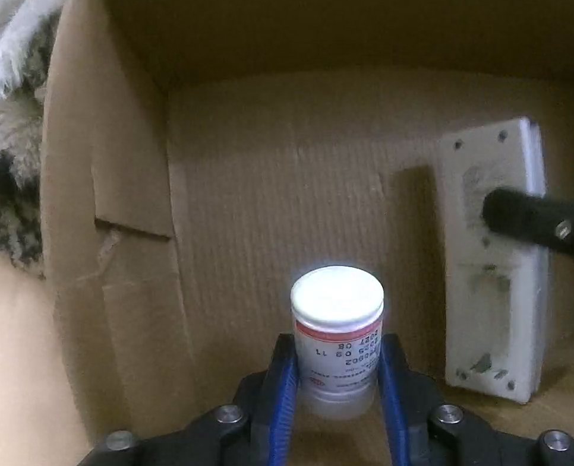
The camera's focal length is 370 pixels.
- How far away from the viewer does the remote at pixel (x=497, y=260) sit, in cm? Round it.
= 13
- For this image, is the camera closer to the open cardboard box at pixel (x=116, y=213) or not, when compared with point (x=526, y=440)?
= No.
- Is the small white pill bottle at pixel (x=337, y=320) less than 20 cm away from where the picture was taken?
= Yes.
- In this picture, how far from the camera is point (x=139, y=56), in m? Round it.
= 0.13
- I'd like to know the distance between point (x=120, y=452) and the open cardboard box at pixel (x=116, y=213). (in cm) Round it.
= 7
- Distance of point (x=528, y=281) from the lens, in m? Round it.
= 0.12
